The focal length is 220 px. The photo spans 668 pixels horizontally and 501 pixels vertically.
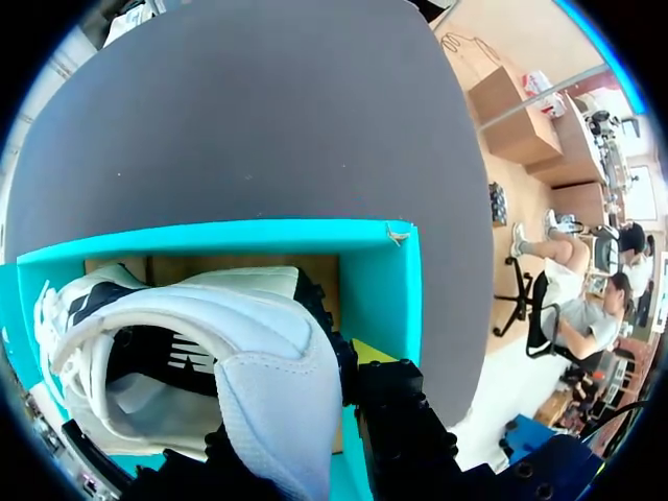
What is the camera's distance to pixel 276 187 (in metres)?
0.210

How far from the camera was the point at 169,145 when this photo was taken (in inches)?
7.31

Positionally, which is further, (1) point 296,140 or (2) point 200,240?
(1) point 296,140

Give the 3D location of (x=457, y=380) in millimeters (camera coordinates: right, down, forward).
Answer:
(193, 192, 259)

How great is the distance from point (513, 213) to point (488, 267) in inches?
59.50

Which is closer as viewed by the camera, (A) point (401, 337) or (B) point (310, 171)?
(A) point (401, 337)

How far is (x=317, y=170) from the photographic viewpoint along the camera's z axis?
8.56 inches

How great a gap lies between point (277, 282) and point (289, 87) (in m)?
0.241

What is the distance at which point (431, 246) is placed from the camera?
0.242m

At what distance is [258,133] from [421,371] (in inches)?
13.76

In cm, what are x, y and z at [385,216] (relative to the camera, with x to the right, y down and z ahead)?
(5.8, -4.2, 23.1)

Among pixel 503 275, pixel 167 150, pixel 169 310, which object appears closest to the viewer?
pixel 169 310

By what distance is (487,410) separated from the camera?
125.0 cm

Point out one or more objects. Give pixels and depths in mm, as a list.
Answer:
- box wall [379, 282]: 112 mm

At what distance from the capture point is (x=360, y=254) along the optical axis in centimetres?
14.6

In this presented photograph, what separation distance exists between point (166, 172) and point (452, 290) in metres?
0.375

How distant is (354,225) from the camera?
0.269 feet

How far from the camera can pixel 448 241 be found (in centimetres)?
24.7
